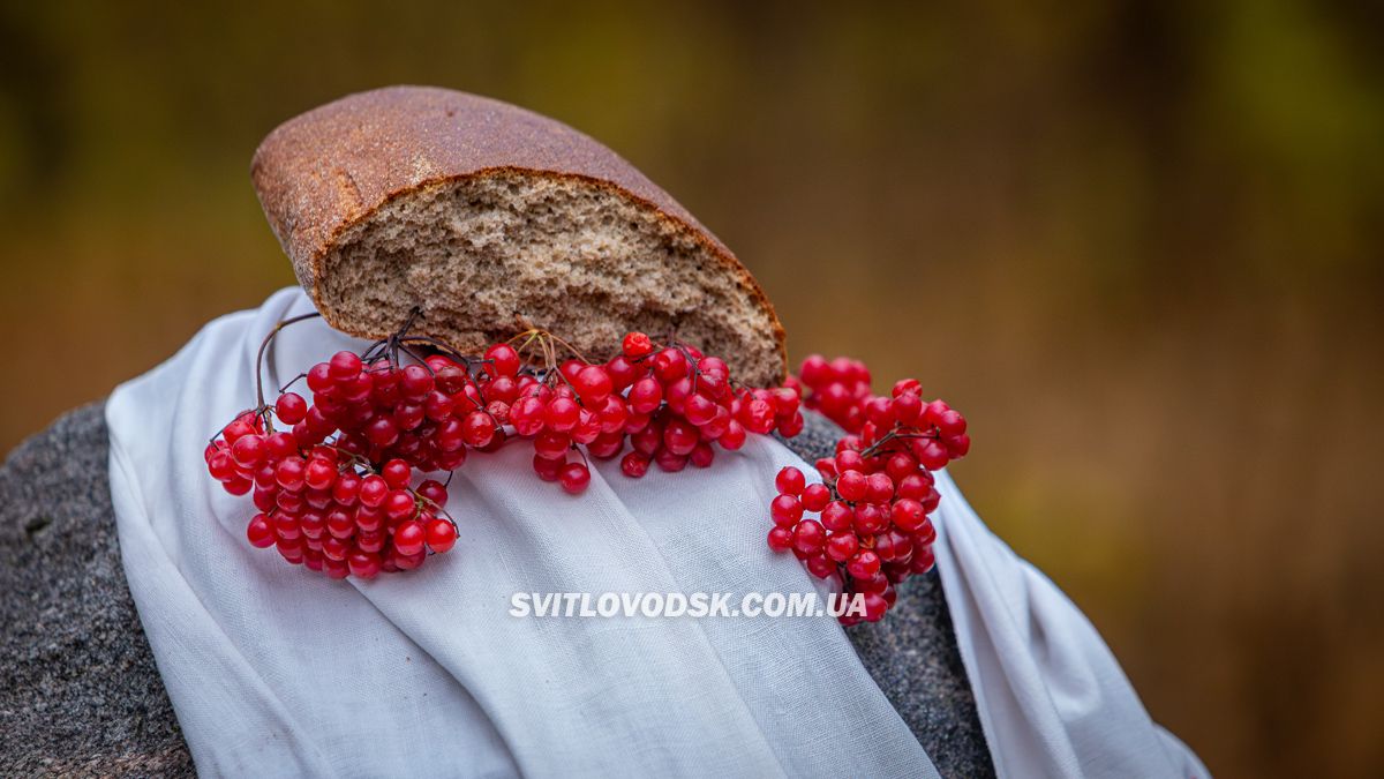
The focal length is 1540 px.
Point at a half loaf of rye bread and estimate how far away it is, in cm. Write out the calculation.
Pixel: (499, 232)
Opposite edges: (255, 160), (774, 315)
Apparent span = sqrt((774 - 255)^2 + (315 - 160)^2) = 542 px
Real span: about 15.9 cm
Distance = focal length * real span / apparent span = 1540 * 15.9 / 542 = 45.2 cm
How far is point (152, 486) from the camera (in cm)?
47.0
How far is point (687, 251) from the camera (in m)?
0.458
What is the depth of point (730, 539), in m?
0.440
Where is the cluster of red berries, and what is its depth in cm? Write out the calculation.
Pixel: (456, 414)
Opposite edges: (215, 477), (791, 390)
Apparent span = sqrt((791 - 215)^2 + (477 - 390)^2) = 583 px
Real span: about 15.8 cm
Distance = focal length * real span / apparent span = 1540 * 15.8 / 583 = 41.7 cm
